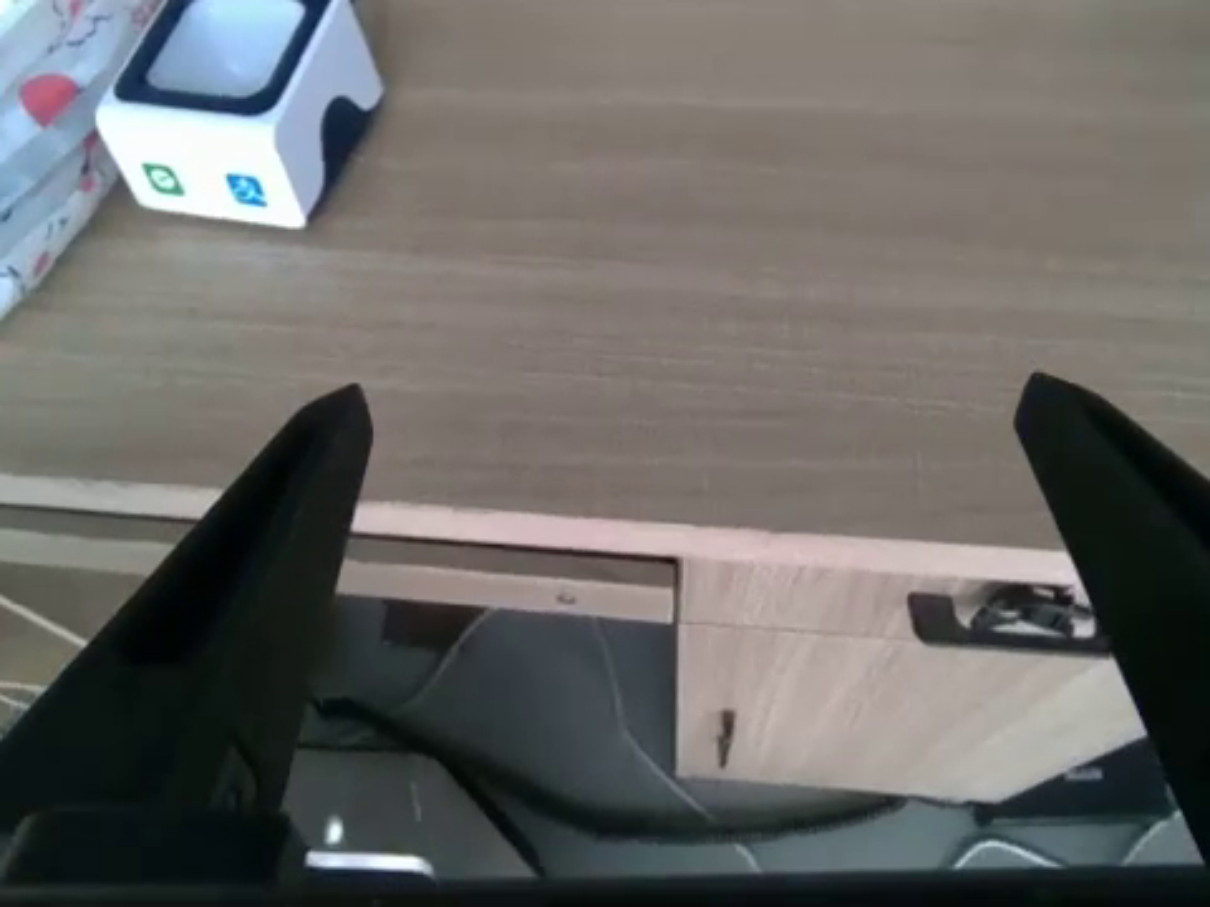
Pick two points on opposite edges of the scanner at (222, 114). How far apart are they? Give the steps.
Physical size: about 12.6 cm
Edge pixels: (97, 114), (371, 114)
Size in pixels = 371 - 97 = 274 px
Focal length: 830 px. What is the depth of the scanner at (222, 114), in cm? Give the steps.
Distance from the camera = focal length * physical size / size in pixels = 830 * 12.6 / 274 = 38.2 cm
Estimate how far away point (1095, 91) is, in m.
0.432
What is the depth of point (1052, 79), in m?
0.437
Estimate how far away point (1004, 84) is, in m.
0.434
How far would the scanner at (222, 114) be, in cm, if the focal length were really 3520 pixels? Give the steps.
Distance from the camera = focal length * physical size / size in pixels = 3520 * 12.6 / 274 = 161.9 cm
